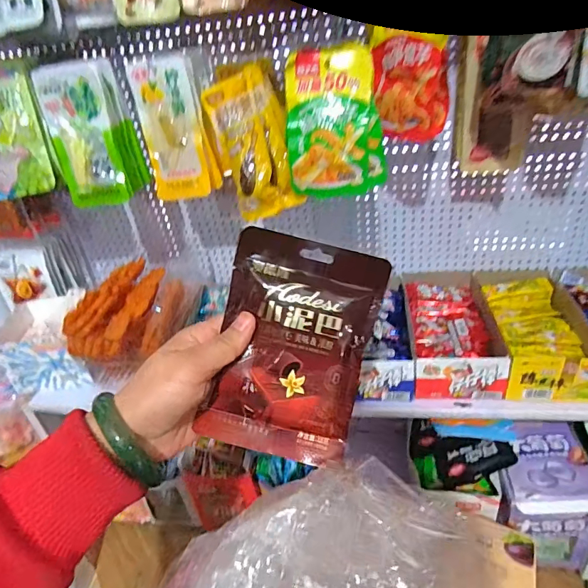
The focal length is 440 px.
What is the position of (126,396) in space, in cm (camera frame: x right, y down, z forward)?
(-11.1, 6.8, 29.3)

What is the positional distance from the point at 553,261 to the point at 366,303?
0.615m

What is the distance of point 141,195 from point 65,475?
640 mm

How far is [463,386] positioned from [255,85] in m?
0.473

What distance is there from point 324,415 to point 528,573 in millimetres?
415

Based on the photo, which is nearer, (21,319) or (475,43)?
(475,43)

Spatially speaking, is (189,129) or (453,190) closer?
(189,129)

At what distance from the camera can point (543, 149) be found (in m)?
0.673

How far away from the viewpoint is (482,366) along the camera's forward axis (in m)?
0.581

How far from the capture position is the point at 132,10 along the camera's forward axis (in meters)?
0.514

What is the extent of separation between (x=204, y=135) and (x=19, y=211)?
13.59 inches

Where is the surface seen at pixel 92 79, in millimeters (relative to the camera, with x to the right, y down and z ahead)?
(-249, -266, 546)

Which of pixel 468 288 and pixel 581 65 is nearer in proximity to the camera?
pixel 581 65

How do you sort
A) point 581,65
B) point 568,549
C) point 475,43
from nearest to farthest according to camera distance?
point 581,65, point 475,43, point 568,549

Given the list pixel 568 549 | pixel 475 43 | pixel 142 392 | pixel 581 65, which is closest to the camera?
pixel 142 392

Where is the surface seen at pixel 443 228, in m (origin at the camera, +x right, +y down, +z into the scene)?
(0.262, -0.114, 0.770)

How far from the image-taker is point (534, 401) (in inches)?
23.51

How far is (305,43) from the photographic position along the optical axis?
2.084ft

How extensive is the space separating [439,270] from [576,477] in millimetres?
380

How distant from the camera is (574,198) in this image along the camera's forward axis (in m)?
0.712

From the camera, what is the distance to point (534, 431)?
677 mm

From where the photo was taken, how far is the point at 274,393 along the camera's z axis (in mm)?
322

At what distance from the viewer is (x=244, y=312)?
1.064 ft
